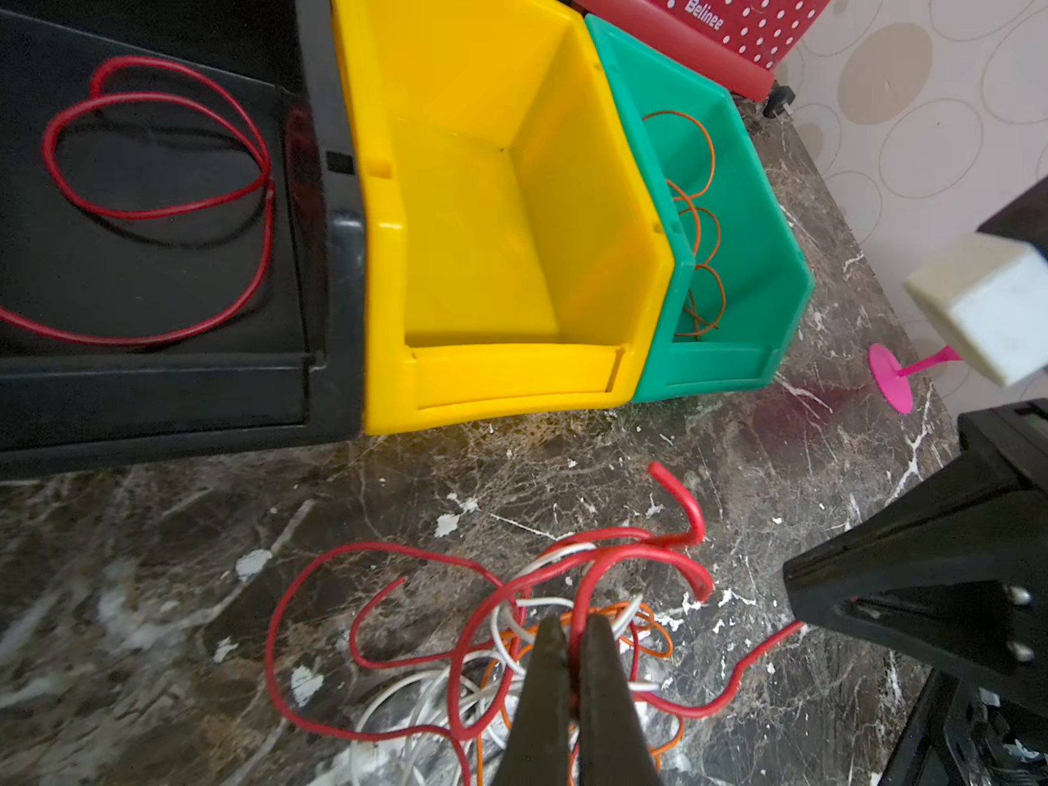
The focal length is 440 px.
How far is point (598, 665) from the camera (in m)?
0.078
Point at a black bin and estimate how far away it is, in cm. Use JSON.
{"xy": [151, 401], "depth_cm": 11.1}
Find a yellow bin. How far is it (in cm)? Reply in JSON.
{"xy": [560, 169], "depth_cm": 23.2}
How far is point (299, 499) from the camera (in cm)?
15.5
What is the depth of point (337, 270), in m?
0.118
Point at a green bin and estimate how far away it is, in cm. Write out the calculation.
Position in the image: (756, 225)
Opposite edges: (689, 70), (729, 391)
Span in pixels = sqrt((729 - 689)^2 + (391 - 70)^2) = 323 px
Physical span ≈ 18.3 cm
Distance from the camera = focal length * physical span / span in pixels = 440 * 18.3 / 323 = 24.9 cm
